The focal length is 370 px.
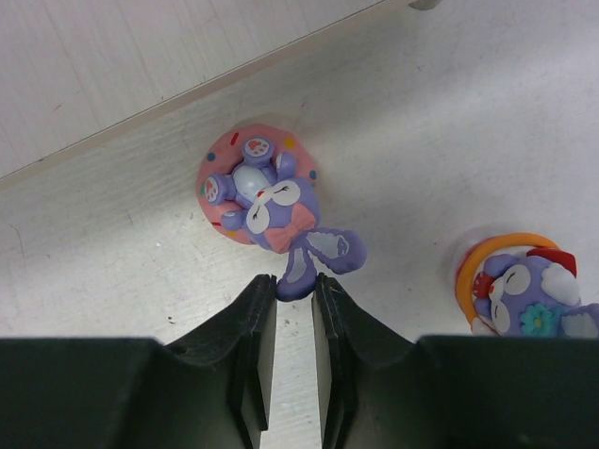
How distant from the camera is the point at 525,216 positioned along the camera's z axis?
205 millimetres

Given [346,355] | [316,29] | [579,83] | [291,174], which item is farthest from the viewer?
[579,83]

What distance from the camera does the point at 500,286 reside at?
0.153 metres

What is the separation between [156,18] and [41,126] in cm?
6.1

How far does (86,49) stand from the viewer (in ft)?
0.447

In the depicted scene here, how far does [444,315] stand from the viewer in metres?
0.213

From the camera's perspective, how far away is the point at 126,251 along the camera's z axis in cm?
21.3

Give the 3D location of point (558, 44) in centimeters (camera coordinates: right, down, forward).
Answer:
(13.6, -9.4, 19.2)

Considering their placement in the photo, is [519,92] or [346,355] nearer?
[346,355]

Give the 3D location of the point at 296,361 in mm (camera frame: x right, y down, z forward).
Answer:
(-2, 81, 219)

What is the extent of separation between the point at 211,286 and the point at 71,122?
0.112 metres

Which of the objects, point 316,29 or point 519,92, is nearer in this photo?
point 316,29

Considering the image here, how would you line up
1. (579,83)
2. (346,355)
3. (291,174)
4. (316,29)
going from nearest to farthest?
1. (346,355)
2. (316,29)
3. (291,174)
4. (579,83)

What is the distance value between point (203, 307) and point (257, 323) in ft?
0.442

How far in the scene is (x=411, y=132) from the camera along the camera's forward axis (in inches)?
7.88

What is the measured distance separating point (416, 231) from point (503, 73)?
0.313ft

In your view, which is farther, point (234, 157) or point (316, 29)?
point (234, 157)

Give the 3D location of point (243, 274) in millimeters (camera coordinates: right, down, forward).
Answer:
(-32, 28, 213)

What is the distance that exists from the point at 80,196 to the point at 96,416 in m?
0.213

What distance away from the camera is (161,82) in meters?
0.137

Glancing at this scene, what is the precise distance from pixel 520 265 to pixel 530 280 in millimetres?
10

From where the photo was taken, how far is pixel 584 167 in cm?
20.0

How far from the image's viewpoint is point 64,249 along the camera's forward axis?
21.4cm
